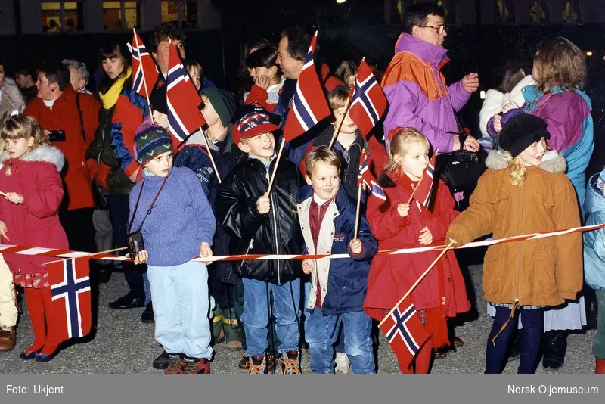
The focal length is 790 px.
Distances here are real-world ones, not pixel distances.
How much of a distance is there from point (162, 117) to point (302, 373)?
87.4 inches

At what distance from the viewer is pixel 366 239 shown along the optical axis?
5.02 m

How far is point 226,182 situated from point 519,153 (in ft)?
6.41

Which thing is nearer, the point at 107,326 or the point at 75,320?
the point at 75,320

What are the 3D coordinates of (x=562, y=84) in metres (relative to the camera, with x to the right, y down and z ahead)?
(1.90, -0.86, 5.77)

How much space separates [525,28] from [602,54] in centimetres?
1126

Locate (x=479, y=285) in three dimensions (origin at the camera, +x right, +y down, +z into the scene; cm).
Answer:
(173, 81, 770)

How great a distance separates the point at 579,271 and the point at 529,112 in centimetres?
135

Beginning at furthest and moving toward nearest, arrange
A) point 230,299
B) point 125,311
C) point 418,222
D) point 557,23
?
1. point 557,23
2. point 125,311
3. point 230,299
4. point 418,222

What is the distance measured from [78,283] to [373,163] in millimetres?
2333

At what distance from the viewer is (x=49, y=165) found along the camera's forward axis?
6129 millimetres

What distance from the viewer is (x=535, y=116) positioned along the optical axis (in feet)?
16.9

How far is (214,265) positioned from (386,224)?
173cm

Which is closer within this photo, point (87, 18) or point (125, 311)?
point (125, 311)

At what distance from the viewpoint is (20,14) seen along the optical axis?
24.8m

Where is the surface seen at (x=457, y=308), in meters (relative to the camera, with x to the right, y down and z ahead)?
(1.00, 0.68, 5.10)

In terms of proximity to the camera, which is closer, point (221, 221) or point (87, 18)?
point (221, 221)

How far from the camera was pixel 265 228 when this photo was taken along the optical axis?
5.39 meters

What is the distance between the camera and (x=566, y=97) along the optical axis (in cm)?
571

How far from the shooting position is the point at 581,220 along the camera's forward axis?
6055mm

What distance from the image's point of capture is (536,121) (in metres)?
5.10

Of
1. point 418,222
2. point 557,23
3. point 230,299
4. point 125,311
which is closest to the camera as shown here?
point 418,222

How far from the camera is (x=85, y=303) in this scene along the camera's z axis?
586 cm
